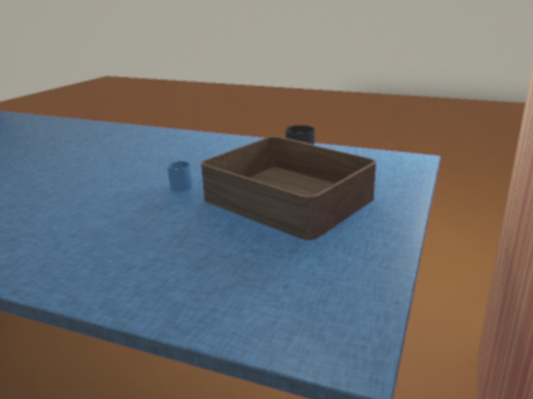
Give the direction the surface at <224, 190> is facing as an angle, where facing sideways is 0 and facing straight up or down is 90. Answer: approx. 0 degrees
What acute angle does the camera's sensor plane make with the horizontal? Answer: approx. 65 degrees
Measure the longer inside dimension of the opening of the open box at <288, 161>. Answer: approx. 31 centimetres
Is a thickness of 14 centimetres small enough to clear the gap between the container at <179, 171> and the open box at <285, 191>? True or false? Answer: false
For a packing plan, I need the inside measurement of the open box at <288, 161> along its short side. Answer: approx. 25 centimetres
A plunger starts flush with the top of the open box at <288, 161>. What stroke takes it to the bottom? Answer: approx. 9 centimetres
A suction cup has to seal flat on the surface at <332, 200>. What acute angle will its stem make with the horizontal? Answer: approx. 0 degrees
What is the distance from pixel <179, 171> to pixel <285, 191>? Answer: approx. 33 centimetres
